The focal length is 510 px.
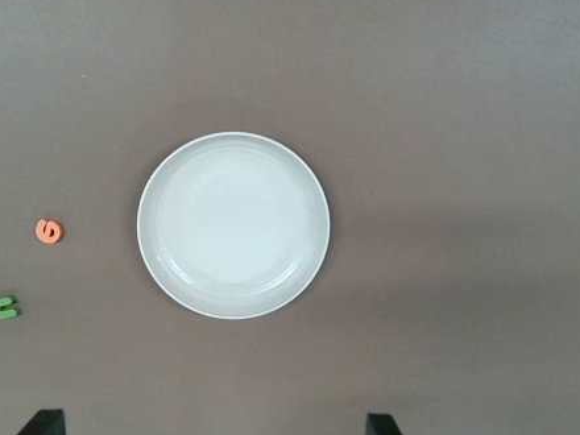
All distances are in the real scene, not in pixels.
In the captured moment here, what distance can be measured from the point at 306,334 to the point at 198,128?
25.8 centimetres

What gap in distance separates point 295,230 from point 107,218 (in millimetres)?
202

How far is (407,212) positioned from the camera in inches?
22.05

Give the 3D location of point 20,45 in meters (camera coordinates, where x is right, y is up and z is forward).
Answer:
(-0.265, 0.169, 0.488)

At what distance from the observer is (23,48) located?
489 millimetres

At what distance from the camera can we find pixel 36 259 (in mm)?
536

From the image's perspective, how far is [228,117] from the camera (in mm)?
522

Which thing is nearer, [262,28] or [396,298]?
[262,28]

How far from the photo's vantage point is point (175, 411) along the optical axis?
1.941 feet

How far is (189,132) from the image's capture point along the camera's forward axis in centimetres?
52.1

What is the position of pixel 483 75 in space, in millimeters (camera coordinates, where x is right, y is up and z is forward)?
(194, 143, 536)

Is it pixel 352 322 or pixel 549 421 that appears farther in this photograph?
pixel 549 421

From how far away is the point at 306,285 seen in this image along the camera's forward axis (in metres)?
0.546

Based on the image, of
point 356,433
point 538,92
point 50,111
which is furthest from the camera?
point 356,433

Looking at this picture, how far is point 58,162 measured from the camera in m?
0.516

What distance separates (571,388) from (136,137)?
0.584m

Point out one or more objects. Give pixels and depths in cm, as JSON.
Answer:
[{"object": "beige plate", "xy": [233, 223], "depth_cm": 54.2}]

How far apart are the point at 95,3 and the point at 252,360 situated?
41.2 centimetres
